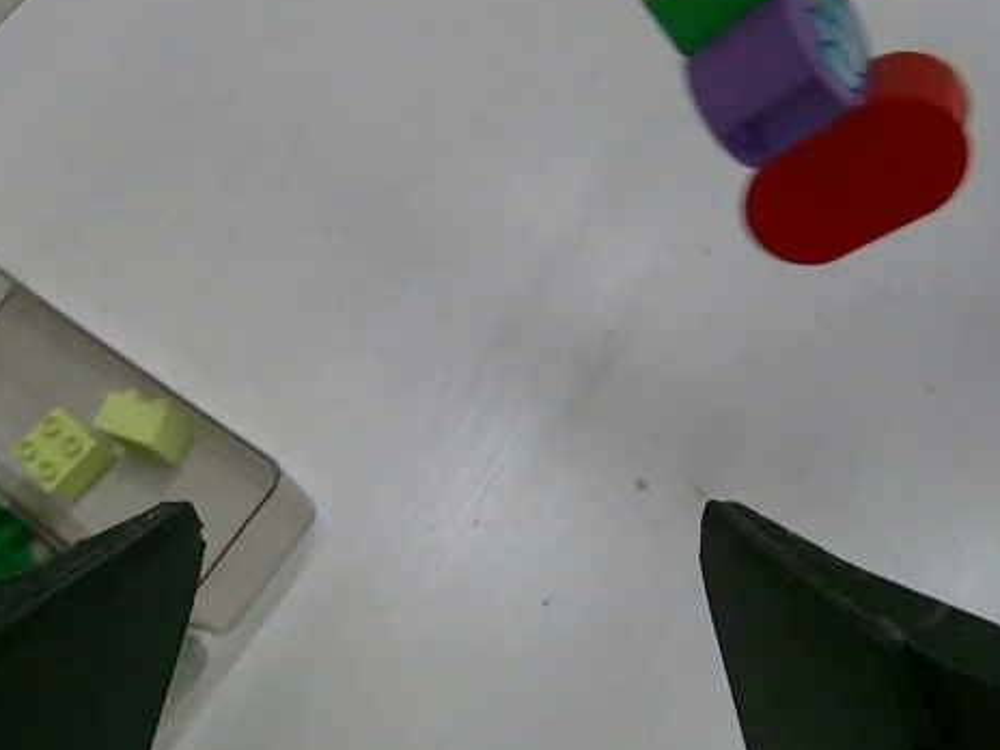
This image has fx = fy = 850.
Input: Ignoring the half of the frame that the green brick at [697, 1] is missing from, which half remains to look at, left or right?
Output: right
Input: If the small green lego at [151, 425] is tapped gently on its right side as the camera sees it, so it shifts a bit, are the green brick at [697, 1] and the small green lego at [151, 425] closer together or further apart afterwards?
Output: further apart
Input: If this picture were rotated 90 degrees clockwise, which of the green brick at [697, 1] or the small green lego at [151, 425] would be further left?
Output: the small green lego
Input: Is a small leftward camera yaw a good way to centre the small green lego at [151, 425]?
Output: yes
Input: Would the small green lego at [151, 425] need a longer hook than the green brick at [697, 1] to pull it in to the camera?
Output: yes
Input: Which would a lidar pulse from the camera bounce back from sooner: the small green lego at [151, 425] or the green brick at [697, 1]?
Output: the green brick
